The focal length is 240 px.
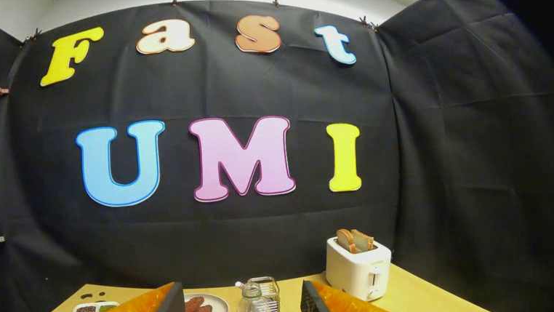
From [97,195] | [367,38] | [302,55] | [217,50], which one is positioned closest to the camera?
[97,195]

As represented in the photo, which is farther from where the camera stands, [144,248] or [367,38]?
[367,38]

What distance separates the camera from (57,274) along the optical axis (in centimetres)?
47.4

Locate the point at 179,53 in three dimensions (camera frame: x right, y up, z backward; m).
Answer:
(-0.342, 0.457, -0.767)

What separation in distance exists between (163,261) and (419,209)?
1.083 meters

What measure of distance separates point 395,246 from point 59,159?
1503 mm

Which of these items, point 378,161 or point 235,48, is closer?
point 235,48

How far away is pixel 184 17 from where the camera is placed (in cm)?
80.7

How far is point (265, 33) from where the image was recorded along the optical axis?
0.908 metres

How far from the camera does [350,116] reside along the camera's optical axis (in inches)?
37.55

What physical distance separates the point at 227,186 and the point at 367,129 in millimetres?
652

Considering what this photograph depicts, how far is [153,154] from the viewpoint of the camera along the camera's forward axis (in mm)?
668

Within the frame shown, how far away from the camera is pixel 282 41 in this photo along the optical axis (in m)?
0.923

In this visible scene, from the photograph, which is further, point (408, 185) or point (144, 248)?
point (408, 185)

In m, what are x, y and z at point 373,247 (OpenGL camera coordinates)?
(0.270, -0.270, -0.563)

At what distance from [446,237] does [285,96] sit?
37.78 inches

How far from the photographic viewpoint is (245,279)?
685 mm

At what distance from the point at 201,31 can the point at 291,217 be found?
2.922ft

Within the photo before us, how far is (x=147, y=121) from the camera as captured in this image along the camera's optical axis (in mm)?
680

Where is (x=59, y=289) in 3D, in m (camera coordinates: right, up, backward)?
(-0.803, -0.541, -0.457)

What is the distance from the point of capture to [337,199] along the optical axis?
86.0 centimetres

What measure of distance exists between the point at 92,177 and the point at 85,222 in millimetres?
177

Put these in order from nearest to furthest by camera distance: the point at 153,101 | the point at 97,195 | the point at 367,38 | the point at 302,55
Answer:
1. the point at 97,195
2. the point at 153,101
3. the point at 302,55
4. the point at 367,38
